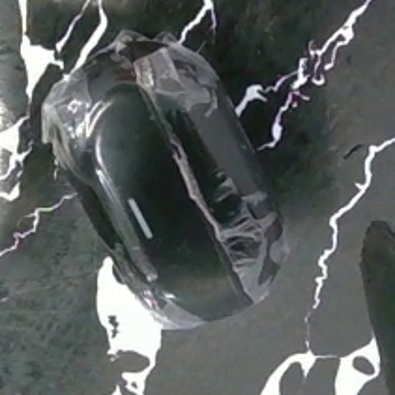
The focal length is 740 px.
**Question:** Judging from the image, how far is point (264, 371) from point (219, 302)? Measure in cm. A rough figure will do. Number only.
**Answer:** 4

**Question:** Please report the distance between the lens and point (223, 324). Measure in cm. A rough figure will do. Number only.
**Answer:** 20

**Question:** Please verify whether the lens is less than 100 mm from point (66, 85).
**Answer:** No

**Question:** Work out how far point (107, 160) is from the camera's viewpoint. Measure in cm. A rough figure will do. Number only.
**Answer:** 15

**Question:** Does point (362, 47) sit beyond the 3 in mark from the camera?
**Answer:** Yes

